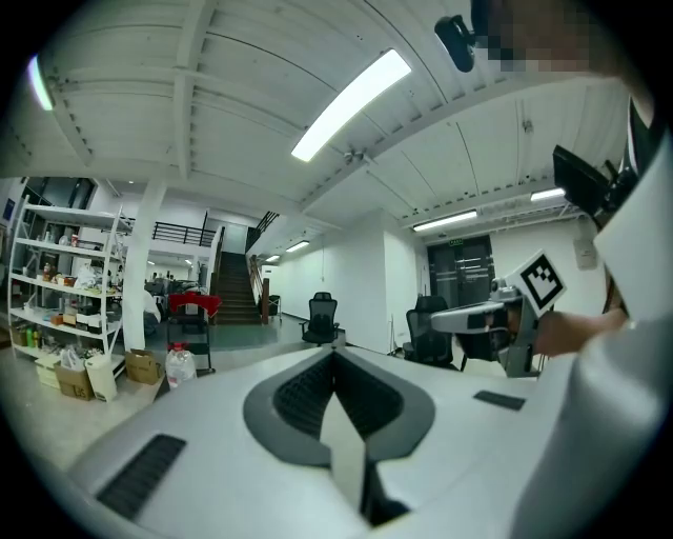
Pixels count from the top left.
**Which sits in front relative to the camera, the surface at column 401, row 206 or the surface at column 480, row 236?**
surface at column 401, row 206

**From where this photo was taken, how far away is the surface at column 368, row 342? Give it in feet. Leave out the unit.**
9.4

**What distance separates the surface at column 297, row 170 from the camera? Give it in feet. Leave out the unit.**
6.6

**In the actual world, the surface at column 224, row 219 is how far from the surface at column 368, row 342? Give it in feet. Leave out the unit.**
29.9

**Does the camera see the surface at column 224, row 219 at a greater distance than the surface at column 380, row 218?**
yes

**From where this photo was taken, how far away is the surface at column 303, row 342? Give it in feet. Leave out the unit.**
8.9

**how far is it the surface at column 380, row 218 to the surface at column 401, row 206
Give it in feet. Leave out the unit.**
1.6

